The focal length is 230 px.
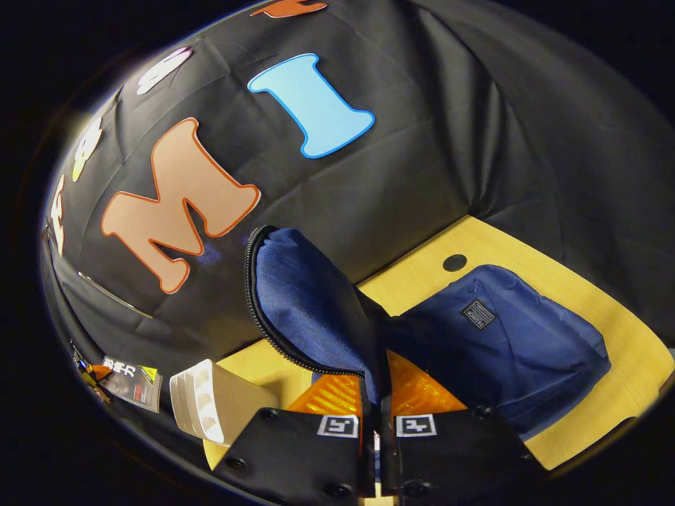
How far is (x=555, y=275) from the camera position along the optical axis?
0.226m

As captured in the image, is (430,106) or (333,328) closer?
(333,328)

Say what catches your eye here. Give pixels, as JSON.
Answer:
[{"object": "blue schoolbag", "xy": [512, 344]}, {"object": "white bookshelf", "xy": [209, 400]}, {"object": "small tag", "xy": [132, 379]}, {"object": "table", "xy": [624, 372]}]

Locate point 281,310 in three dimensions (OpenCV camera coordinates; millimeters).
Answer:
(-26, 29, 98)

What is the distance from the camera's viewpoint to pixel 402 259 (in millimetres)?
528

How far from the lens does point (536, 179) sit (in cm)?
37.9

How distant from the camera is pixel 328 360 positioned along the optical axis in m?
0.096

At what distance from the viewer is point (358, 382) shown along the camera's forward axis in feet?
0.298

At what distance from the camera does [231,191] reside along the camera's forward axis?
0.386 metres

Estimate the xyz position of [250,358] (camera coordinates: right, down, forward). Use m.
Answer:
(-0.290, 0.365, 0.603)

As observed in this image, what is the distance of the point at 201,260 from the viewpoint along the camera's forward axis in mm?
436

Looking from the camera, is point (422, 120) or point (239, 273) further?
point (239, 273)

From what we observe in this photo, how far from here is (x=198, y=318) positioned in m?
0.530

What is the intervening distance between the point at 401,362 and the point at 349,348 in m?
0.040

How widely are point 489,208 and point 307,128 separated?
0.480 m

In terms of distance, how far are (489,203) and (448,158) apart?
0.180m

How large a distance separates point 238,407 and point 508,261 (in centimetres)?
58.5

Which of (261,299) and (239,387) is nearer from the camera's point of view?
(261,299)
